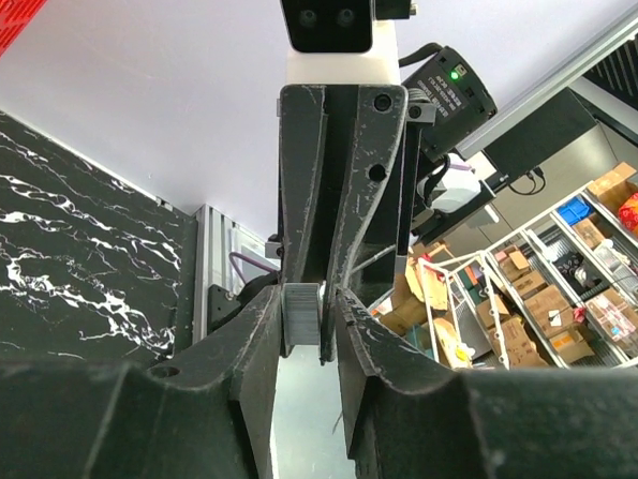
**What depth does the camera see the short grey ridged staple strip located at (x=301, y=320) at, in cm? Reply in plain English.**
Its depth is about 15.2 centimeters.

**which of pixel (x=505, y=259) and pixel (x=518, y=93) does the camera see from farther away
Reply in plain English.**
Pixel (x=505, y=259) is further.

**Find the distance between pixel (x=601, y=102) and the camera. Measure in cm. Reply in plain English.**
The camera is 420.3 centimeters from pixel (x=601, y=102).

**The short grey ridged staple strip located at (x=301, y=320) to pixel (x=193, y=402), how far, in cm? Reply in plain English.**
roughly 10.9 centimeters

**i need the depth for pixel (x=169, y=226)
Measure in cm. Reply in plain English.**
I'd estimate 71.6 centimeters.

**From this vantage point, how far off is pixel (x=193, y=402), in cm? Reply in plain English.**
About 4.4 centimeters from the camera.

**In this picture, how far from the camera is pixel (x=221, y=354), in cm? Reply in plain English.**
Somewhere near 8.5 centimeters.

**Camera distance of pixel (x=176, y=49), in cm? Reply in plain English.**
Pixel (x=176, y=49) sits about 63.6 centimeters away.

